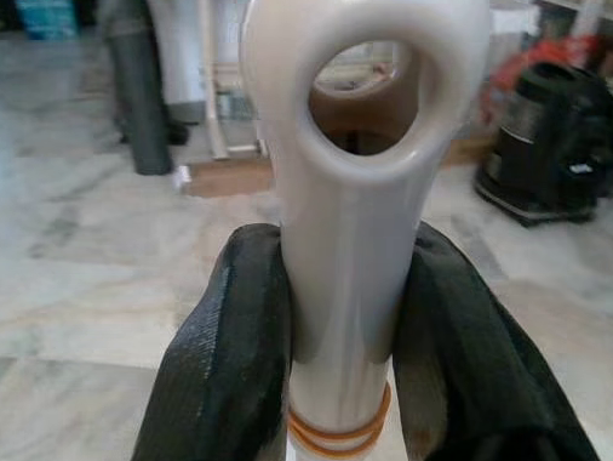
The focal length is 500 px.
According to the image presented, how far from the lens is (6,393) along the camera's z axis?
97.5 cm

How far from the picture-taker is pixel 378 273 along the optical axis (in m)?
0.073

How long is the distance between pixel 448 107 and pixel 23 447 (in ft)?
3.504

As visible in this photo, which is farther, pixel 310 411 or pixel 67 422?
pixel 67 422

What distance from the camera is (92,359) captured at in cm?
104.4

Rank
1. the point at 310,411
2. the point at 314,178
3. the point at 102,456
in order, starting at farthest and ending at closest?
the point at 102,456
the point at 310,411
the point at 314,178

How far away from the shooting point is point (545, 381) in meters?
0.062

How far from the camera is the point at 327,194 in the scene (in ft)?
0.210

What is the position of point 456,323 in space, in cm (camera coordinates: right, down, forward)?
(2.0, 1.3, 6.7)

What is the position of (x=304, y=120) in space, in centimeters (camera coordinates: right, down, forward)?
(0.0, -1.4, 6.1)

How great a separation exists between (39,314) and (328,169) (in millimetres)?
1263

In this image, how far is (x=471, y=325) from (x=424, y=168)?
0.022 m

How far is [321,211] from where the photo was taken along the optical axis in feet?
0.218

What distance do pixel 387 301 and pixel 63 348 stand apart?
3.775ft

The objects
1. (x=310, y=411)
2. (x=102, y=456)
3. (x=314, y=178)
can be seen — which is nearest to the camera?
(x=314, y=178)

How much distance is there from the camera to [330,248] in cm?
7.0

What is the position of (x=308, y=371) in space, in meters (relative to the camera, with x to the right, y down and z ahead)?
(0.000, 0.026, 0.092)

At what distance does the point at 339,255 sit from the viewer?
70 millimetres

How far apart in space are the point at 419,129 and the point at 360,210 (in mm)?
13

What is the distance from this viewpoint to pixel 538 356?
0.214 ft

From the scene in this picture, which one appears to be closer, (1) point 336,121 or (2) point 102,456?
(1) point 336,121

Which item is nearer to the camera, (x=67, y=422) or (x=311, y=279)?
(x=311, y=279)
